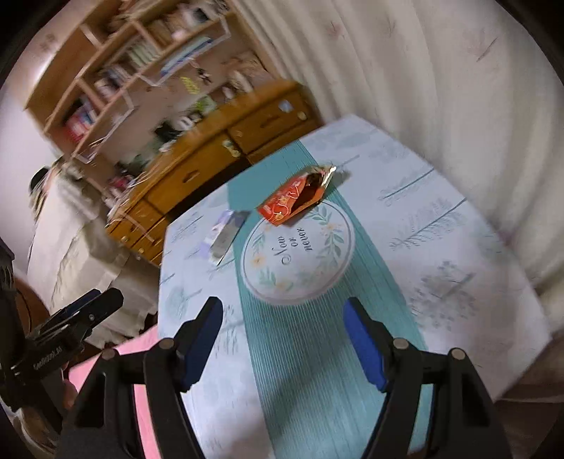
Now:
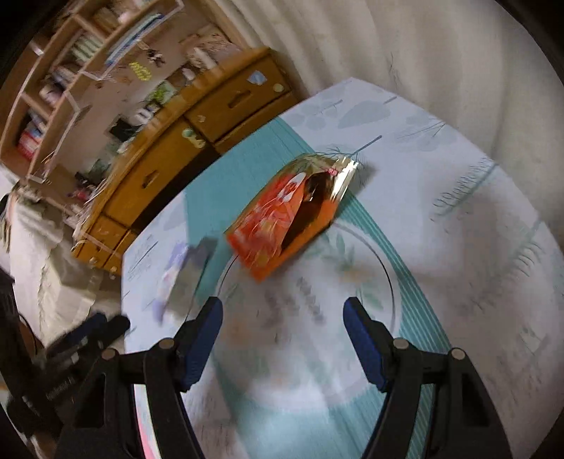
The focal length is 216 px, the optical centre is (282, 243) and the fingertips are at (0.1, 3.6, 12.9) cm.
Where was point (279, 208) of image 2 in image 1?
[291, 190]
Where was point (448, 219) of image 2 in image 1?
[390, 199]
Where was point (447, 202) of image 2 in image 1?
[391, 190]
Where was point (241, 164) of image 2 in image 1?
[270, 169]
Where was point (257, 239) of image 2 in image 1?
[277, 206]
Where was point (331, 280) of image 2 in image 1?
[317, 229]
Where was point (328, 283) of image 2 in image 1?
[315, 231]
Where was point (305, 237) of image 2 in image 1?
[304, 206]
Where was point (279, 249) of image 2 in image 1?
[290, 210]
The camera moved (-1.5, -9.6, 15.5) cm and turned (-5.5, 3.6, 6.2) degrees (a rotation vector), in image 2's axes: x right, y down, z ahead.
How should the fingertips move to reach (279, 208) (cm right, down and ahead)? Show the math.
In image 1: (291, 190)
Lens distortion: small
Corrected for the turn = (291, 190) rotated by (5.5, -3.6, -6.2) degrees = (270, 167)
Parallax in y = 167 − 208 = -41 px
Pixels from centre = 167 − 243 = -76 px
Depth = (focal length × move down − pixels from centre × move ahead) ÷ parallax = (216 × (-9.6) − (-76) × 15.5) ÷ (-41) = (-2073.6 − (-1178)) ÷ (-41) = -895.6 ÷ (-41) = 21.8 cm
Right of the camera = (x − centre x) × depth ÷ focal length = (279 − 282) × 21.8 ÷ 216 = -0.3 cm
Down from the camera = (y − centre y) × depth ÷ focal length = (208 − 243) × 21.8 ÷ 216 = -3.5 cm
From the fingertips = (right, down, depth) − fingertips = (-0.3, -3.5, 21.8) − (0.1, 3.6, 12.9) = (-0.4, -7.1, 8.9) cm
Between the fingers? no
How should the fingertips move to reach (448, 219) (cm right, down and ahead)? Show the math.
In image 1: (390, 199)
Lens distortion: too large to triangulate
Estimated depth ≈ 16.1 cm
Right of the camera ≈ 15.9 cm
Down from the camera ≈ -2.3 cm
From the fingertips = (right, down, depth) − fingertips = (15.9, -2.3, 16.1) − (0.1, 3.6, 12.9) = (15.8, -5.9, 3.2) cm
Between the fingers? no
